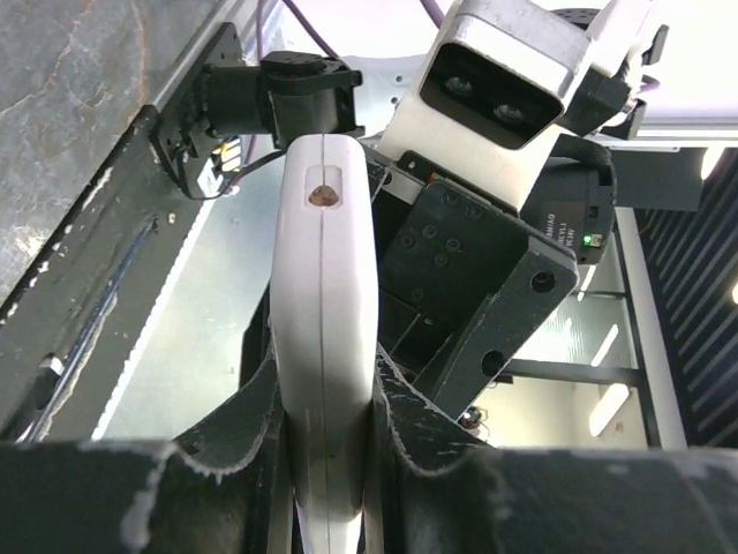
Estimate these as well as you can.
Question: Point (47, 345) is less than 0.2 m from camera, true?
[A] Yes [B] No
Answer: [B]

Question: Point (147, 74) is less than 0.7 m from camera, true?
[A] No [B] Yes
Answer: [B]

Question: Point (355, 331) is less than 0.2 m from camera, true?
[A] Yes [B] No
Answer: [A]

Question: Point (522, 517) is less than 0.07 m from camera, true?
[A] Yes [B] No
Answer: [A]

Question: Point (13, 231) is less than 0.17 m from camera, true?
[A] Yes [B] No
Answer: [B]

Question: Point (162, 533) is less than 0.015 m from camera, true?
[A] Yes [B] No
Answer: [B]

